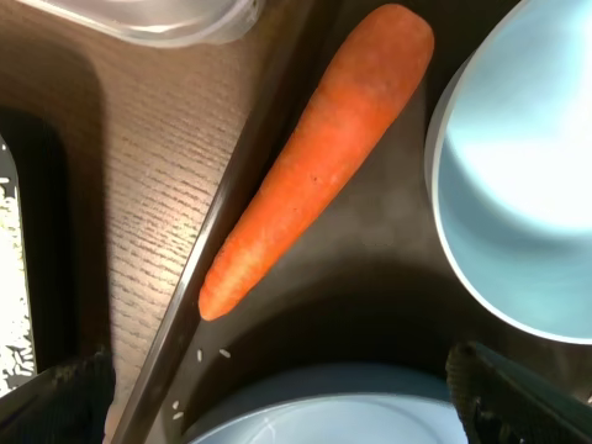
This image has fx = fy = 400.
Question: Hey, is the short orange carrot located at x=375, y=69 within 2 inches of your fingertips right now? Return a boolean.
Answer: false

Question: In this image, how far are the gripper's fingertips from the light-blue cup in inches? Round it. Answer in a sentence.
Answer: It's 6 inches.

